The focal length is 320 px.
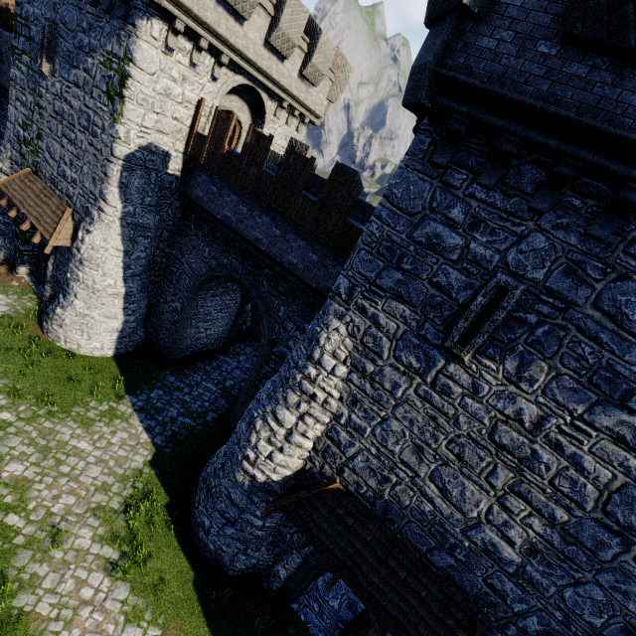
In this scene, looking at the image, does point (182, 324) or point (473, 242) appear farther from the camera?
point (182, 324)

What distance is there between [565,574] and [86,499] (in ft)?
42.8

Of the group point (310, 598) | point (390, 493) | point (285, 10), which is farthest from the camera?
point (285, 10)

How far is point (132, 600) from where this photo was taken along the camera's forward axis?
28.9 ft

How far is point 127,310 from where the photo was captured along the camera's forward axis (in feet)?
50.1

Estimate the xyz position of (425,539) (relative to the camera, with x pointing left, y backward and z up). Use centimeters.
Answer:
(-262, -771, -536)

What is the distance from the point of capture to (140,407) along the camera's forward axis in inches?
550

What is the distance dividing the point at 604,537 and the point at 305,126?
2026cm

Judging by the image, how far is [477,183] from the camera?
237 inches

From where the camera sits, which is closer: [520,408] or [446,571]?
[520,408]

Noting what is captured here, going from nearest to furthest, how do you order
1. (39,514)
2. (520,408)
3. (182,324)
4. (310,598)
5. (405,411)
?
(520,408), (405,411), (39,514), (310,598), (182,324)

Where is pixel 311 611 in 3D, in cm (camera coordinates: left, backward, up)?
(21, -1052, -971)

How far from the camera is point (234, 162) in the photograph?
40.4ft

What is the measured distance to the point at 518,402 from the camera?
633cm

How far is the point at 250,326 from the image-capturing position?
2408cm

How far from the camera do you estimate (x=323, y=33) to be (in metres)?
14.2

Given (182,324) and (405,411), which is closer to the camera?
(405,411)

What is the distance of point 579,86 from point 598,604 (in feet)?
30.4

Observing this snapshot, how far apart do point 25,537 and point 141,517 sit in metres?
2.89

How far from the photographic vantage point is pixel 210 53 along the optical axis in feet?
39.8

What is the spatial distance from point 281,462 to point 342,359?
3687 mm

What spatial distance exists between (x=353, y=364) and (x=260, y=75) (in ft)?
44.3

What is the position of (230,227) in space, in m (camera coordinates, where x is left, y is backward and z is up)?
(3.63, -13.11, 3.75)
